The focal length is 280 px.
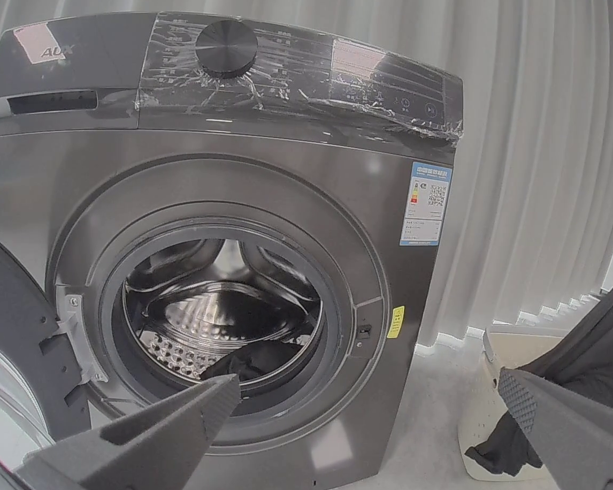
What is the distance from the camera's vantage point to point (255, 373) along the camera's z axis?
49.1 cm

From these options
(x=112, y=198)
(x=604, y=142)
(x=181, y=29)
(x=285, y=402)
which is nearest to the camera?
(x=181, y=29)

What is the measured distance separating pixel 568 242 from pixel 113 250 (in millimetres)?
1854

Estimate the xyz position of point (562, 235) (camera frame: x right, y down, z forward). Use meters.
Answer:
(1.300, -0.044, 1.048)

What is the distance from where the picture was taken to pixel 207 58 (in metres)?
0.223

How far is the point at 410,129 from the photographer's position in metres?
0.291

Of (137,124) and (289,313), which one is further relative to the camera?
(289,313)

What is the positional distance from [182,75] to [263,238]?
186mm

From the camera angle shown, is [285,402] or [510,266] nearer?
[285,402]

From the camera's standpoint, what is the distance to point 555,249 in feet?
3.540

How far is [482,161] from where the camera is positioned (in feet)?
2.726

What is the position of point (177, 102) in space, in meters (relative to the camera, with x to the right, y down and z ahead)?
(-0.128, -0.133, 0.242)

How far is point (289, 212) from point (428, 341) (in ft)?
3.204

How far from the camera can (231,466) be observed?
41.8 cm

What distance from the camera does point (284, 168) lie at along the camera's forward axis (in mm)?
289

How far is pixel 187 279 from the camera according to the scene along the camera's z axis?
0.613 m

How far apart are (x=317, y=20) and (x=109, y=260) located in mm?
726
